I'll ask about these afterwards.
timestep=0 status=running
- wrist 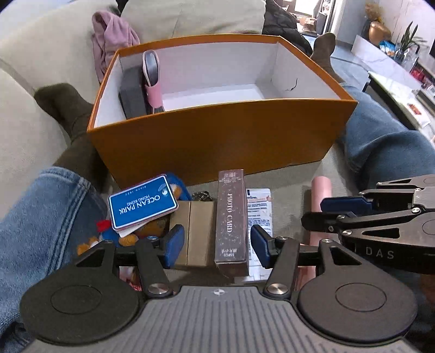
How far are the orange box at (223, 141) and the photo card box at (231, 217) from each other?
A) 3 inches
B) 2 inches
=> A
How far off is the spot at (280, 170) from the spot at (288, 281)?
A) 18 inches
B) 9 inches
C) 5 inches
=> B
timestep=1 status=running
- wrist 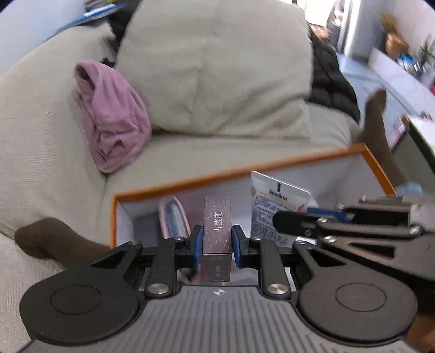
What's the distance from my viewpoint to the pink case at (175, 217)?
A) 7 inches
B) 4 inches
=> A
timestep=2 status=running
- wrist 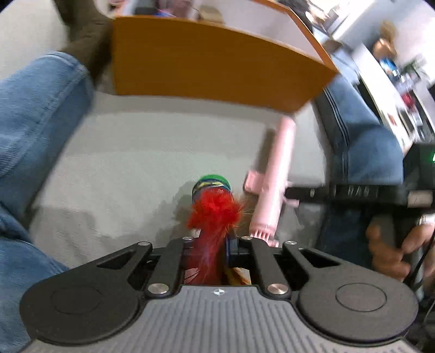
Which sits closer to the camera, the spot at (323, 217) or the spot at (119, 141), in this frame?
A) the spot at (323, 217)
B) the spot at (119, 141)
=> B
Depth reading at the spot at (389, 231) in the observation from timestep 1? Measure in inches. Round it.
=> 3 inches
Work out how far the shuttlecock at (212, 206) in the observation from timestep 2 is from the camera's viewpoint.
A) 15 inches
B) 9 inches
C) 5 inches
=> C
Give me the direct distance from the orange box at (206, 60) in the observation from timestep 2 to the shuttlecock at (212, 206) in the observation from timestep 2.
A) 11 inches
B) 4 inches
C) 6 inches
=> C
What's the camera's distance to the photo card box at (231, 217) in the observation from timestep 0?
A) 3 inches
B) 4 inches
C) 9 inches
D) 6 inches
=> D
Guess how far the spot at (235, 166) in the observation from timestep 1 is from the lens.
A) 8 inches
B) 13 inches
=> B
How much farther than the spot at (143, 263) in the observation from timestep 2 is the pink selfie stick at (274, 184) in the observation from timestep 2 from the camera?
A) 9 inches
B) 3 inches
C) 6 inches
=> C
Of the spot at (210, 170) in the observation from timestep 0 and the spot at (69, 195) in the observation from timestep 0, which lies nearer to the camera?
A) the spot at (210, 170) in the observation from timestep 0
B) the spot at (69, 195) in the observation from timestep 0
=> B
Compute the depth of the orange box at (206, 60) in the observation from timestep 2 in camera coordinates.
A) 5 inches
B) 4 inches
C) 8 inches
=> C
